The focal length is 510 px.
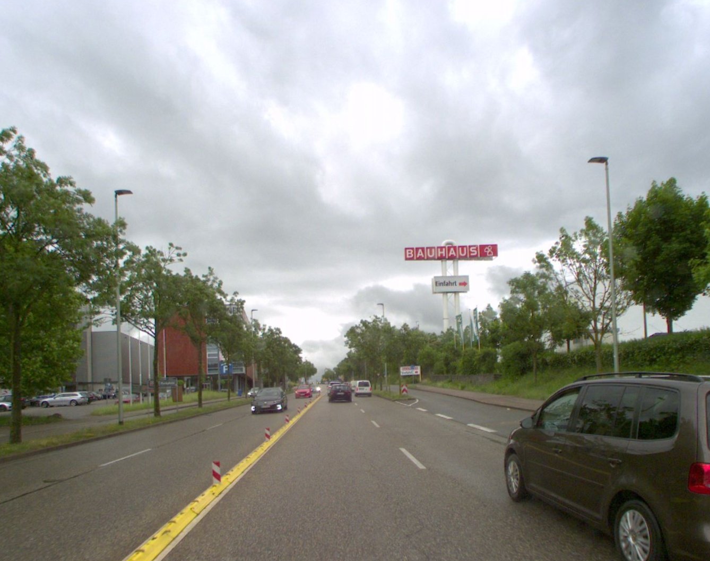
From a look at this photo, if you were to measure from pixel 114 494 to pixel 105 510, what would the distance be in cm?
107

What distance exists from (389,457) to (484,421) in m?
9.56

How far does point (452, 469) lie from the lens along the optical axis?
8.61m

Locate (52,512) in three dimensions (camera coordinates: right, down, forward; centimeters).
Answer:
(-393, 293, 603)

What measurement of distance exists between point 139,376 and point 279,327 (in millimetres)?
21723

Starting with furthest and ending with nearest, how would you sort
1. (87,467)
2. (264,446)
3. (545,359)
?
1. (545,359)
2. (264,446)
3. (87,467)

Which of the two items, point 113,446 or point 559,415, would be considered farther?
point 113,446

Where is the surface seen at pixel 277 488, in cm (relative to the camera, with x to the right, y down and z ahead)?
(-114, 302, 718)

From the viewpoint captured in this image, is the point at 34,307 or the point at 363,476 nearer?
the point at 363,476

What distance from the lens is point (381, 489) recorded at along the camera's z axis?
7006 mm

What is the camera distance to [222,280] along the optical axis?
125 ft

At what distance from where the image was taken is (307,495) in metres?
6.76

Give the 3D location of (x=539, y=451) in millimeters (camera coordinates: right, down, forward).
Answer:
(2081, 1894, 5680)

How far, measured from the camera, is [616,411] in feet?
15.2

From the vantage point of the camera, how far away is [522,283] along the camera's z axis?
35.3 m

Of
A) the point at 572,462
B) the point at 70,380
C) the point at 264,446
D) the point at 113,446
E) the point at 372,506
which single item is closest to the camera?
the point at 572,462

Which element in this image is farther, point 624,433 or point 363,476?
point 363,476

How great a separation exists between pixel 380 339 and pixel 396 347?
8.53 metres

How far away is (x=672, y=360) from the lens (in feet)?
80.7

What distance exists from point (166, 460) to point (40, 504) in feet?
13.2

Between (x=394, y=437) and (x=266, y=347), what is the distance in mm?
41708

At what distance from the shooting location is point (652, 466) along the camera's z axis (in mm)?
3837

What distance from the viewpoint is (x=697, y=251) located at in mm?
25848
